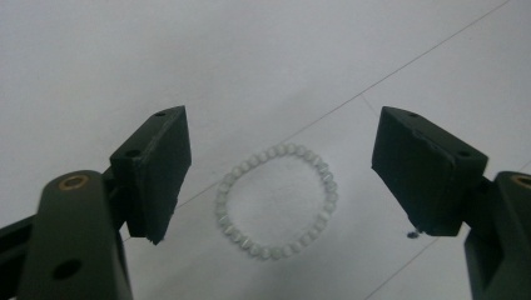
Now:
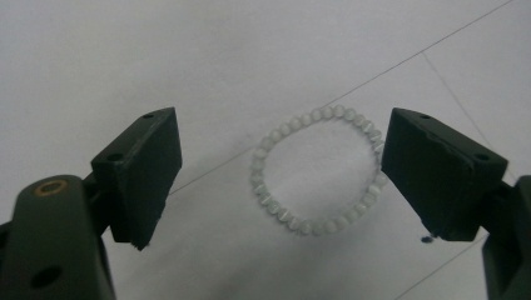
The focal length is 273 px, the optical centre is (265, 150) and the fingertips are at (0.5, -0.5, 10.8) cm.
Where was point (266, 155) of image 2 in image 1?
[228, 189]
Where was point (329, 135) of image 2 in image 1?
[284, 169]
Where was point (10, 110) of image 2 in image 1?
out of view
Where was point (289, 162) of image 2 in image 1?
[249, 195]
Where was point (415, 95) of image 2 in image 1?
[356, 131]
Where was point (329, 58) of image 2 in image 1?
[282, 102]
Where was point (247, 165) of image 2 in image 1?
[212, 199]
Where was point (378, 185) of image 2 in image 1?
[328, 211]
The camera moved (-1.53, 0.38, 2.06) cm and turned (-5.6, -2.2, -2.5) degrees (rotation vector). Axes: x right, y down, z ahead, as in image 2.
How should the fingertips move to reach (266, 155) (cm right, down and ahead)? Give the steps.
Match in image 1: (228, 189)
Lens distortion: small
Without the rotation = (228, 189) rotated by (5.6, 2.2, 2.5) degrees = (238, 161)
Shift in x = 238 - 266 = -28 px
Pixels from centre = 238 - 265 = -27 px
Depth = (focal length * move right - pixels from centre * move ahead) / shift = (273 * (-1.53) - (-27) * 2.06) / (-28) = (-417.69 - (-55.62)) / (-28) = -362.07 / (-28) = 12.9 cm
Right of the camera = (x - centre x) * depth / focal length = (266 - 265) * 12.9 / 273 = 0.0 cm
Down from the camera = (y - centre y) * depth / focal length = (155 - 150) * 12.9 / 273 = 0.2 cm
Offset = (right, down, depth) - fingertips = (0.0, 0.2, 12.9) - (0.5, -0.5, 10.8) = (-0.5, 0.7, 2.1) cm
Between the fingers? no
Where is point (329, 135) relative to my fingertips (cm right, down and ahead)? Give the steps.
Match in image 1: (284, 169)
Lens distortion: small
Without the rotation = (284, 169) rotated by (5.6, 2.2, 2.5) degrees = (294, 143)
Shift in x = 294 - 329 = -35 px
Pixels from centre = 294 - 265 = 29 px
Depth = (focal length * move right - pixels from centre * move ahead) / shift = (273 * (-1.53) - 29 * 2.06) / (-35) = (-417.69 - 59.74) / (-35) = -477.43 / (-35) = 13.6 cm
Right of the camera = (x - centre x) * depth / focal length = (329 - 265) * 13.6 / 273 = 3.2 cm
Down from the camera = (y - centre y) * depth / focal length = (135 - 150) * 13.6 / 273 = -0.7 cm
Offset = (right, down, depth) - fingertips = (3.2, -0.7, 13.6) - (0.5, -0.5, 10.8) = (2.7, -0.2, 2.8) cm
Between the fingers? no
